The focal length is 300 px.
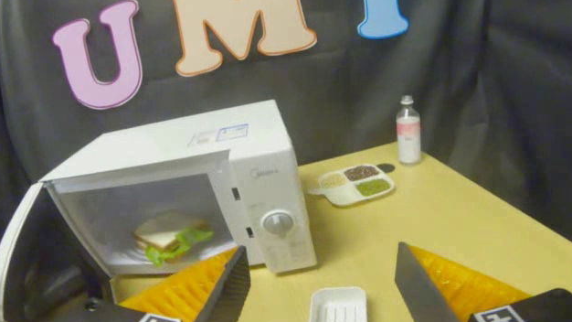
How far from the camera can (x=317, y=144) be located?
802 mm

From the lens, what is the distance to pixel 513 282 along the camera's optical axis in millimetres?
299

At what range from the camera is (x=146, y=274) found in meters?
0.473

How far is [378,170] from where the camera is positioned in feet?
2.279

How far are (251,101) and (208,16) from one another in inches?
10.54

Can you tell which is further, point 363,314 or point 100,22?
point 100,22

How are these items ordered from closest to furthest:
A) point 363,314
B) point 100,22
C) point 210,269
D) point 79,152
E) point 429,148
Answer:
point 210,269 < point 363,314 < point 79,152 < point 100,22 < point 429,148

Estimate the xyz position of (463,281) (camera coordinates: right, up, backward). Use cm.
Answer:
(7.1, -6.0, -9.5)

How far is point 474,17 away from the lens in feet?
2.195

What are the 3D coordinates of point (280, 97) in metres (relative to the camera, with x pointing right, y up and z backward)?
(-0.017, 0.182, -0.725)

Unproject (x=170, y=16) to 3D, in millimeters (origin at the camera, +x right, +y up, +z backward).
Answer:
(-296, 388, -591)

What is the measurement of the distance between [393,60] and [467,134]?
0.428 metres

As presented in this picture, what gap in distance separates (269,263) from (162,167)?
0.739 ft

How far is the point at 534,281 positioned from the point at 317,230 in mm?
410

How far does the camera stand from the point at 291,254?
426 millimetres

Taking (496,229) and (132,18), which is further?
(132,18)

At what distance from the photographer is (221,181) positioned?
388mm

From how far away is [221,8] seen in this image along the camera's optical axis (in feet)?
1.948

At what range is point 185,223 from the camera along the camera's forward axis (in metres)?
0.490

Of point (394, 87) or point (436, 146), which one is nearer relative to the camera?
point (394, 87)

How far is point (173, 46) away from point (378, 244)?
2.211ft

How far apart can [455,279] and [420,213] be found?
47.4 cm

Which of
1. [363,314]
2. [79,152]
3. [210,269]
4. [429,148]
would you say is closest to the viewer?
[210,269]
